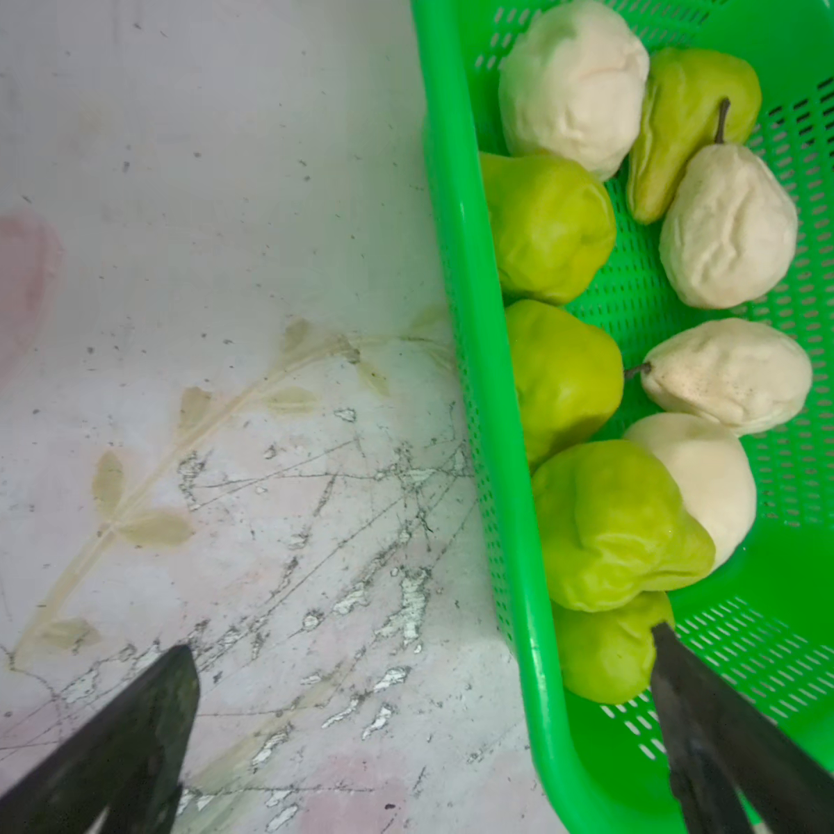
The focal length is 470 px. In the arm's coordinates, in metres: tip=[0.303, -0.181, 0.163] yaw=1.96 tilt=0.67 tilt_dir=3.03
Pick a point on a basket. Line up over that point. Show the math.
Basket: at (821, 620)
Going straight down, the gripper lands at: (320, 546)
Error right in the image ~ 0.279 m
Error up in the image ~ -0.048 m
Image right, in the arm's axes = (cos(yaw), sin(yaw)) = (cos(1.96), sin(1.96)) = (-0.379, 0.925)
Image up, in the arm's axes = (-sin(yaw), cos(yaw)) = (-0.925, -0.379)
Move = error right * image right + error up * image up = 0.279 * (-0.379, 0.925) + (-0.048) * (-0.925, -0.379) = (-0.061, 0.276) m
Goal = tip + move = (0.303, -0.181) + (-0.061, 0.276) = (0.242, 0.095) m
Distance to move = sqrt((-0.061)**2 + 0.276**2) = 0.283 m
Lined up to begin with (within 0.02 m)? 0.283 >= 0.02, so no
